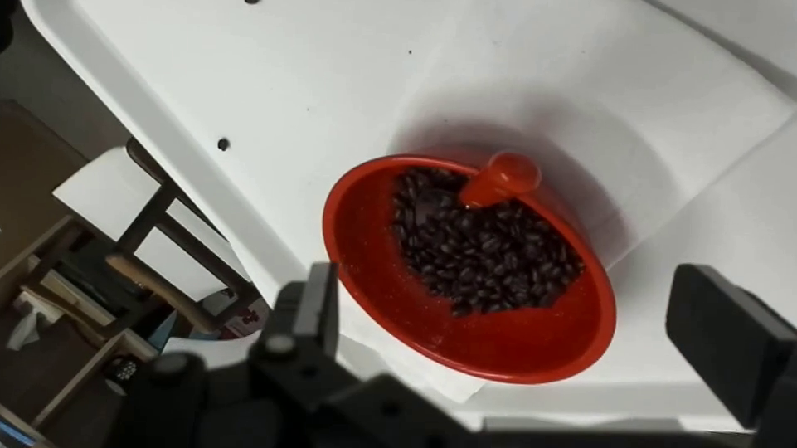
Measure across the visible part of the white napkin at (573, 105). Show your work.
Physical span ≈ 13.8 cm
Opposite edges: (447, 36), (712, 182)
Apparent span = √((712 − 447)² + (182 − 36)²) = 303 px
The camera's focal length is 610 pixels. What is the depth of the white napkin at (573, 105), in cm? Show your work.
Depth = focal length × physical span / apparent span = 610 × 13.8 / 303 = 27.8 cm
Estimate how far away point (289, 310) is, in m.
0.13
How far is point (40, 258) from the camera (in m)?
1.65
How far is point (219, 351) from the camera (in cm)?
126.0
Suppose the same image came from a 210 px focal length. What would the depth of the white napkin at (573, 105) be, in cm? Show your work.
Depth = focal length × physical span / apparent span = 210 × 13.8 / 303 = 9.6 cm
